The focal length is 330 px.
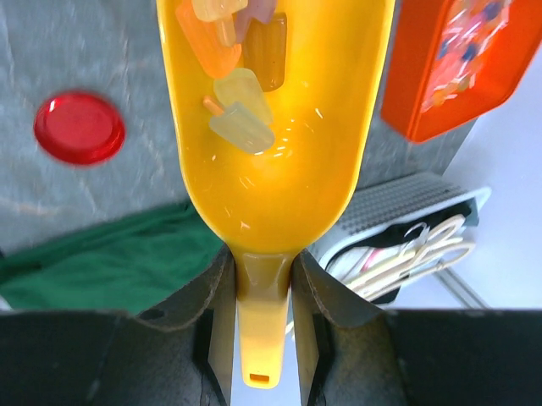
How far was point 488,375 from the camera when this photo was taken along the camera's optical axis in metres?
0.030

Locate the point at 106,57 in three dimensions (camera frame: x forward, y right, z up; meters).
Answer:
(0.246, -0.122, 0.110)

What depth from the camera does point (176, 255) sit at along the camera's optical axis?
0.403m

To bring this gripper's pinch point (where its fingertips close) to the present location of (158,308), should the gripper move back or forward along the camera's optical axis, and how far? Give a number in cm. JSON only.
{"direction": "back", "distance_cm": 6.8}

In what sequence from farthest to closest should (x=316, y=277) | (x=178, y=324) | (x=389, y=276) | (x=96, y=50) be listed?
(x=389, y=276), (x=96, y=50), (x=316, y=277), (x=178, y=324)

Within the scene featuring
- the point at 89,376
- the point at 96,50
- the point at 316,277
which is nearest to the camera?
the point at 89,376

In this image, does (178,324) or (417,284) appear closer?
(178,324)

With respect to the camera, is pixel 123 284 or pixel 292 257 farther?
pixel 123 284

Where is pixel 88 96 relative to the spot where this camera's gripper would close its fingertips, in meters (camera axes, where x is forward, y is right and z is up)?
(0.107, -0.139, 0.105)

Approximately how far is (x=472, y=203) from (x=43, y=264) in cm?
58.7

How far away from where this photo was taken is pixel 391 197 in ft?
1.678

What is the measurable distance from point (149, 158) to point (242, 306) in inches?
9.13

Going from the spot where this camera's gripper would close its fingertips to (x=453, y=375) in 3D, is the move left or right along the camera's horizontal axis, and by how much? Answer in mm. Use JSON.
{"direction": "right", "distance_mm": 19}

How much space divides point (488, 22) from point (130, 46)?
1.371 feet

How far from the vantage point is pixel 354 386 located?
0.174 ft

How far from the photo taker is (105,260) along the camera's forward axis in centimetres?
35.7

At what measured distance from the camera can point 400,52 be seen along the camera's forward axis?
36.3cm

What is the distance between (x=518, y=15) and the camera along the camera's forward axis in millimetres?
404

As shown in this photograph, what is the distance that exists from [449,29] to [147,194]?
38.7 centimetres

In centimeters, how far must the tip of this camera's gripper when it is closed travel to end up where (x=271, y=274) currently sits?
2.6

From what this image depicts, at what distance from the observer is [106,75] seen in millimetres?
254

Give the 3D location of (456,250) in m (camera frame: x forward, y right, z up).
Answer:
(0.657, 0.375, -0.094)

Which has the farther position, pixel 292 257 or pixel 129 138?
pixel 129 138

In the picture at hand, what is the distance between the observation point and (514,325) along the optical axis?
0.109 ft

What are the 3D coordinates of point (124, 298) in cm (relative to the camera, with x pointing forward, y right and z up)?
(41.3, -18.1, -11.9)

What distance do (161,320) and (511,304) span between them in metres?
0.745

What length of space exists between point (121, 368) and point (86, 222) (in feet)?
1.134
